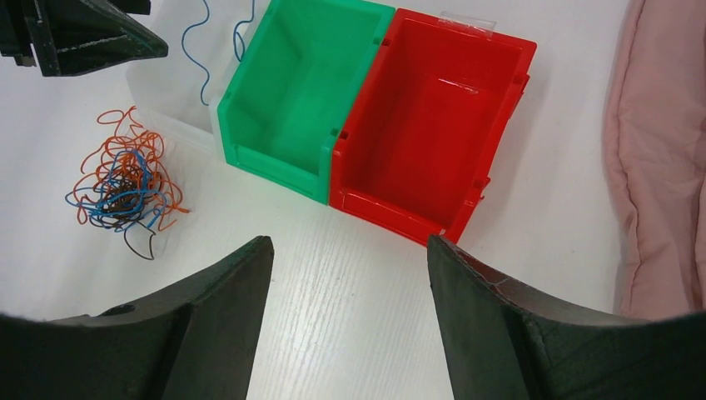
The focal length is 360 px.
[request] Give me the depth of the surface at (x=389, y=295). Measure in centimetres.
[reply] 34.1
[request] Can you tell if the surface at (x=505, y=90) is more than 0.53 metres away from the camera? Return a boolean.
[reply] False
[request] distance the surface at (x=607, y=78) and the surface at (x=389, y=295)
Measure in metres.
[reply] 0.290
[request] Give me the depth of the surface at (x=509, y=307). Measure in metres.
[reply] 0.075
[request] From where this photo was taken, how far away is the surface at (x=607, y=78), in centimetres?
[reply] 33.6
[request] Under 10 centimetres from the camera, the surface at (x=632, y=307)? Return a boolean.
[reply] False
